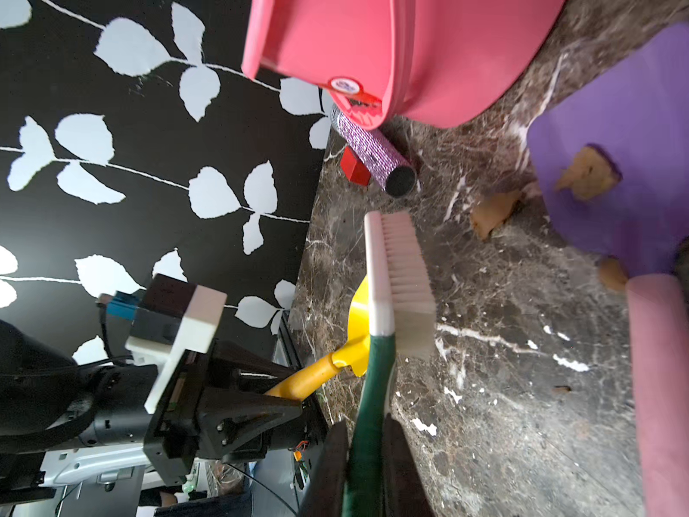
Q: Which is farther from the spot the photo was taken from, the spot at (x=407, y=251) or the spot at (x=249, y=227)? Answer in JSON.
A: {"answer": "spot at (x=249, y=227)"}
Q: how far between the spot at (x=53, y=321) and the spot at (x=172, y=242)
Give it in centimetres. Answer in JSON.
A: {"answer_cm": 25}
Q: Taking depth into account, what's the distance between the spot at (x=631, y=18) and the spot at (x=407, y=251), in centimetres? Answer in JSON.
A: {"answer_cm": 17}
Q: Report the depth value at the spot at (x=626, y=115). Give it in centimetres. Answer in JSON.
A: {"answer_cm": 13}
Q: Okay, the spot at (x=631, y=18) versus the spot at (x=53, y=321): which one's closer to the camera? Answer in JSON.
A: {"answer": "spot at (x=631, y=18)"}
